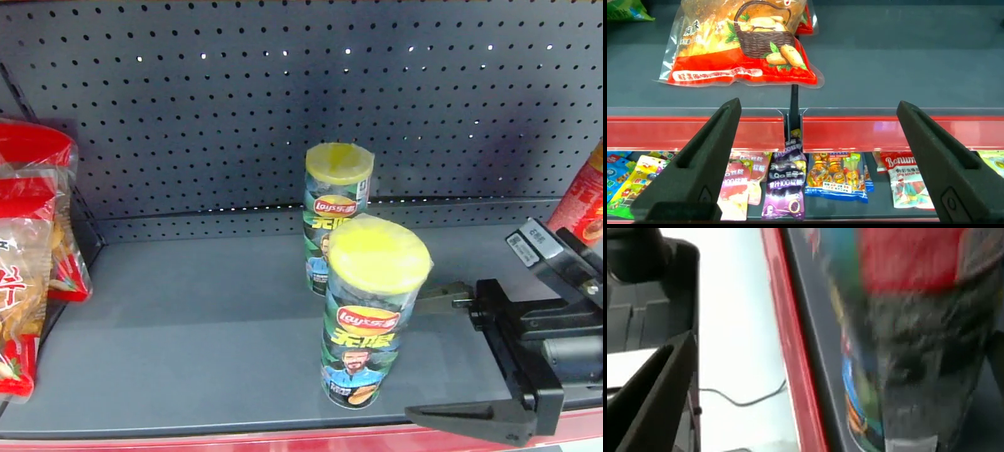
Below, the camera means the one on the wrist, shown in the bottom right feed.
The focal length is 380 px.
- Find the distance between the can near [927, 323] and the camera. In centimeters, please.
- 11.4 cm
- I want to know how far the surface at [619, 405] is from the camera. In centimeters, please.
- 9.2 cm
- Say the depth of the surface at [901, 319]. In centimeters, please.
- 11.3 cm
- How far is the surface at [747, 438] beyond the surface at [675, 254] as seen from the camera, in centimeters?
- 69.4 cm
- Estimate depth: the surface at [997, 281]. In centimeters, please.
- 10.6 cm
